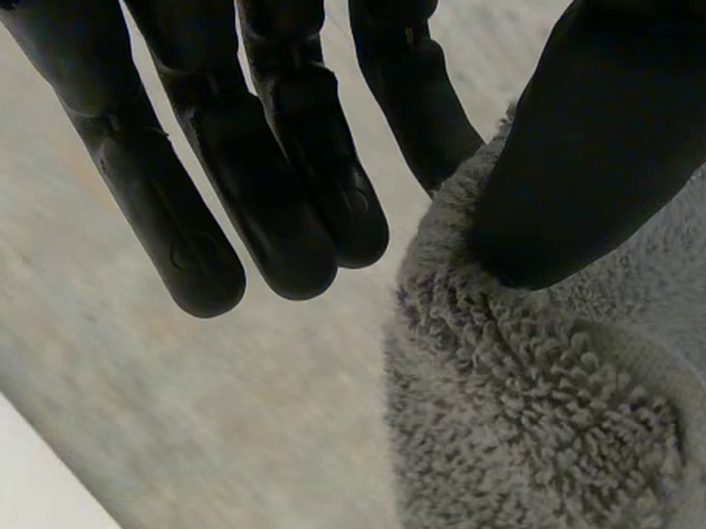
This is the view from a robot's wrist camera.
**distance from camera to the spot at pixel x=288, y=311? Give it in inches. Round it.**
28 inches

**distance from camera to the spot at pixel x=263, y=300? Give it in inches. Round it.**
28 inches

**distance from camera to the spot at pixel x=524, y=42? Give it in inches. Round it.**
30 inches

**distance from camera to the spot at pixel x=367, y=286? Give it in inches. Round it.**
29 inches

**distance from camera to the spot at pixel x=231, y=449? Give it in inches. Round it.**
27 inches

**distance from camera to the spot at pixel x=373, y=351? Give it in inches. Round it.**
29 inches

